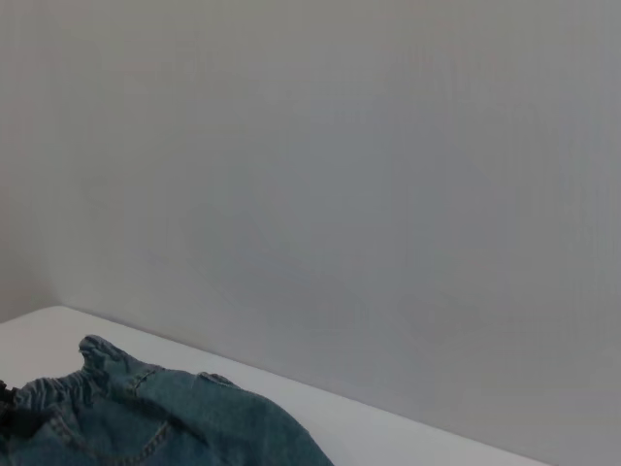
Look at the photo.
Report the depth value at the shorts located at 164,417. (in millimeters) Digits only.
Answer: 456
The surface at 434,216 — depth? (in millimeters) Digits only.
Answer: 414
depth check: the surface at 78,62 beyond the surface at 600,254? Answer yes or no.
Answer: Yes.
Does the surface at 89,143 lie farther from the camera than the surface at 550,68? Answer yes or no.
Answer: Yes.
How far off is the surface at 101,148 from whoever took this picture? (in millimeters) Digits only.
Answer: 643
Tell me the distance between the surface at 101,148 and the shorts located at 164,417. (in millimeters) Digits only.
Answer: 323
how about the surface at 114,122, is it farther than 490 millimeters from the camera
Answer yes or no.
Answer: Yes.
